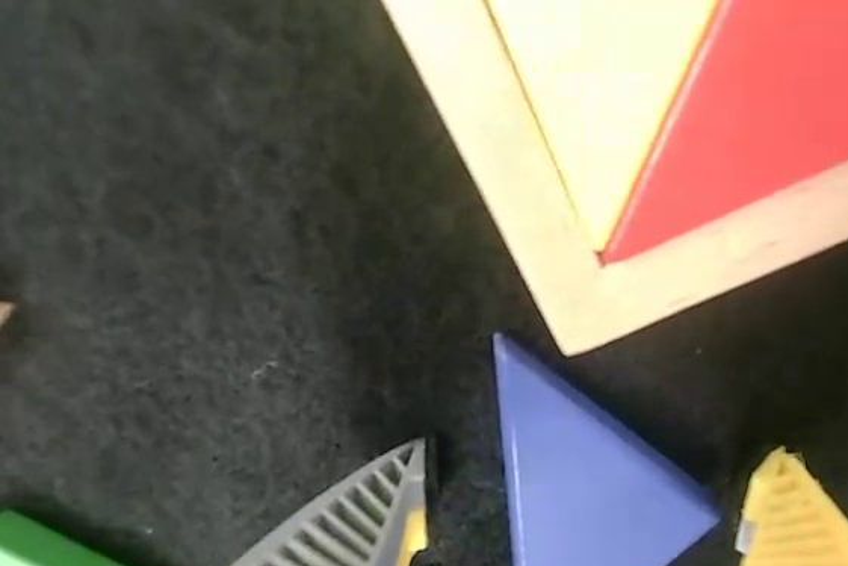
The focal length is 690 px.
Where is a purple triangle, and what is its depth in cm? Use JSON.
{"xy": [581, 515], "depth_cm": 11.3}
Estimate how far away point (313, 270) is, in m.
0.099
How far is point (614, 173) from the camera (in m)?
0.087
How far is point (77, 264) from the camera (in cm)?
9.8
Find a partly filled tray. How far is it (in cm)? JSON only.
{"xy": [501, 167], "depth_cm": 8.7}
